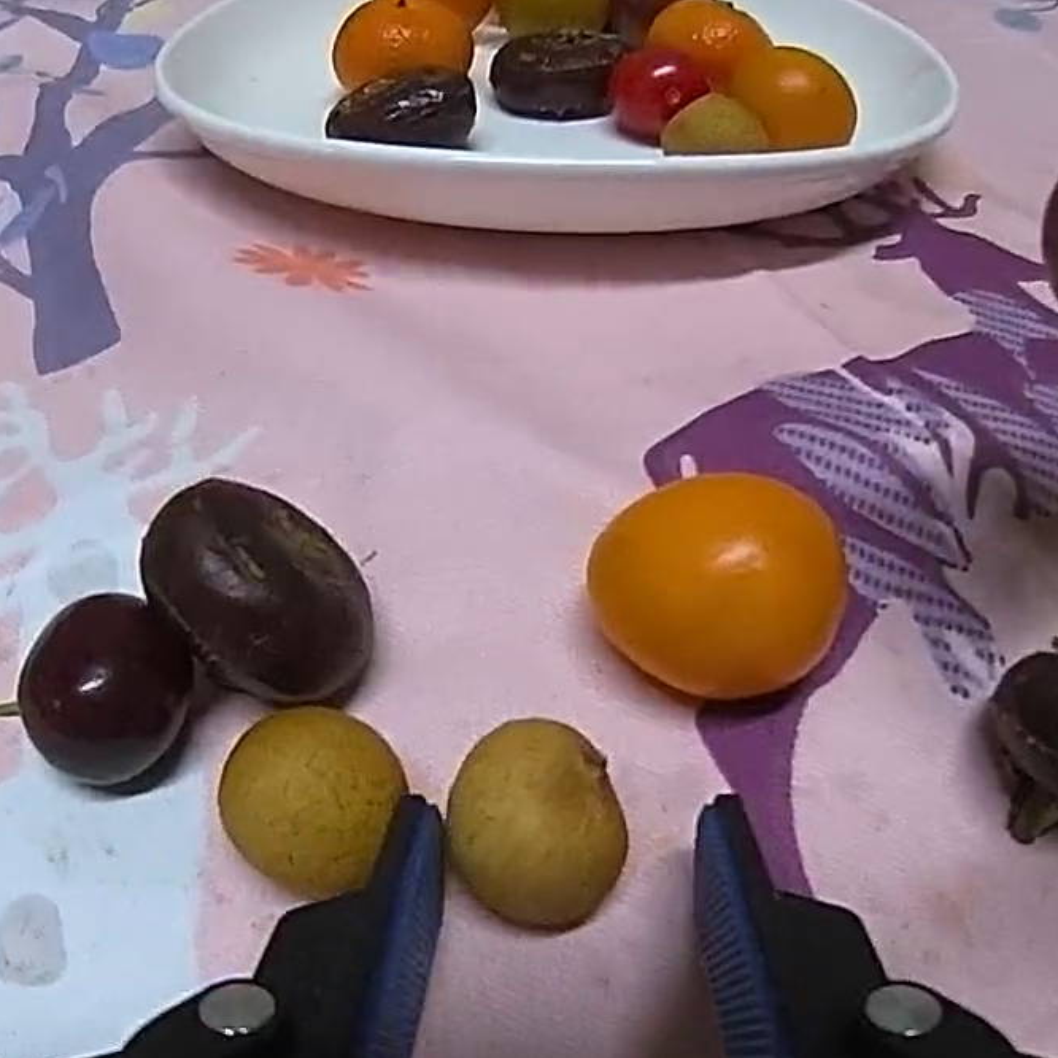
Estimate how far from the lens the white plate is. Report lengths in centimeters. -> Around 28.3 cm
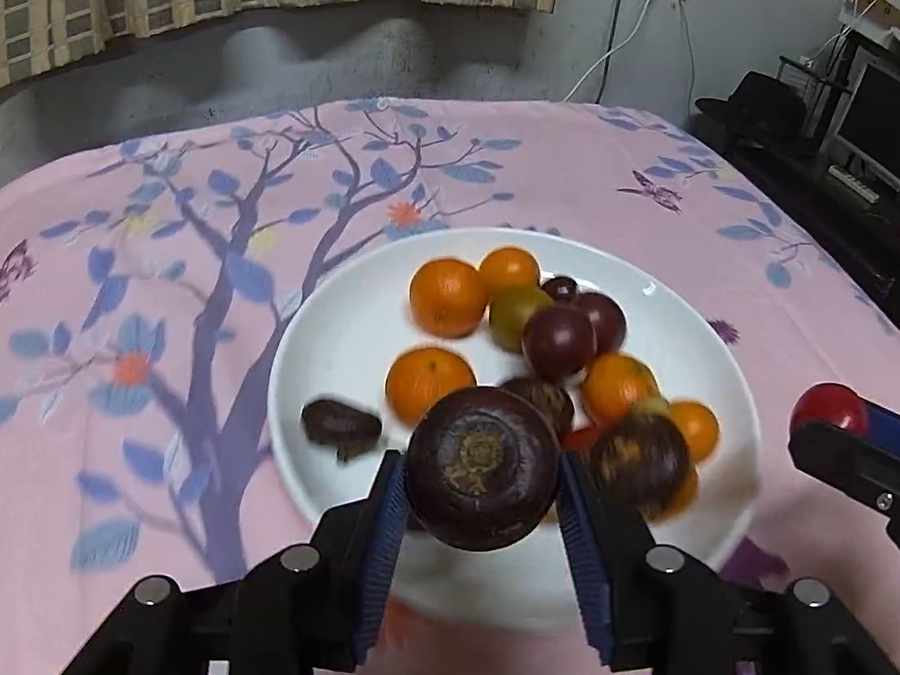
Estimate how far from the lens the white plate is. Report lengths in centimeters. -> Around 26.5 cm
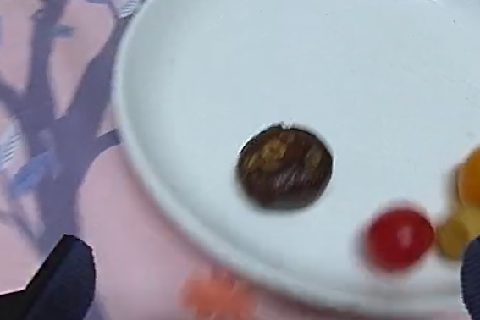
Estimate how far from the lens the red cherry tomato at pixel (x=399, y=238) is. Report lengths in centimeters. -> Around 19.8 cm
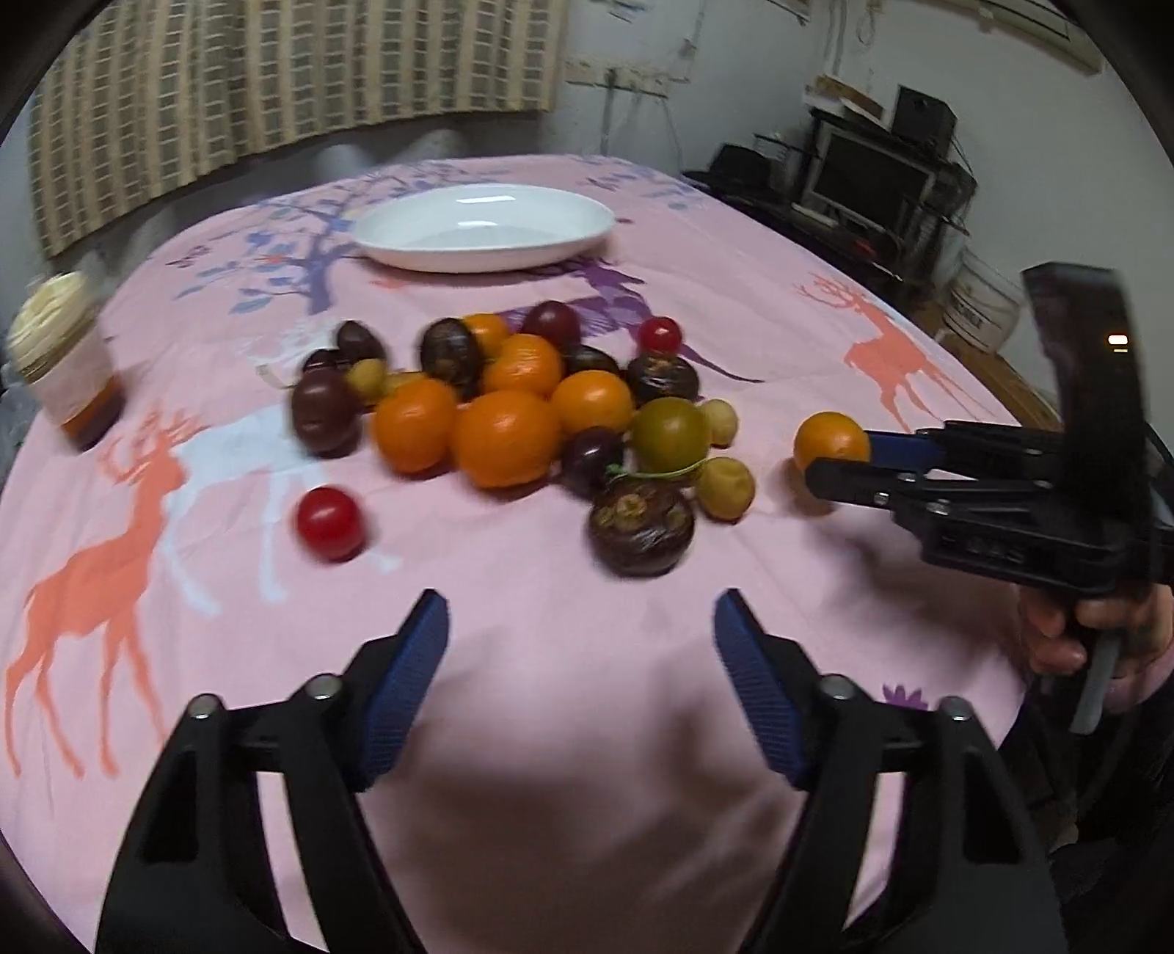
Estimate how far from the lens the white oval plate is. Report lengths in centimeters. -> Around 41.5 cm
